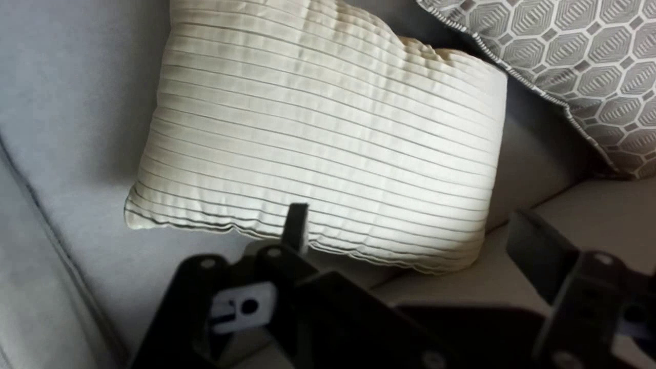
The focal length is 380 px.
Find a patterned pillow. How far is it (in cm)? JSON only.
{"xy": [572, 45], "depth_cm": 43.7}
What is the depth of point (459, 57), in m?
0.409
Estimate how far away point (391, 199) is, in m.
0.401
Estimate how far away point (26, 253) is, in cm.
35.4
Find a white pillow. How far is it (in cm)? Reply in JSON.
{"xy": [318, 113], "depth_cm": 34.7}
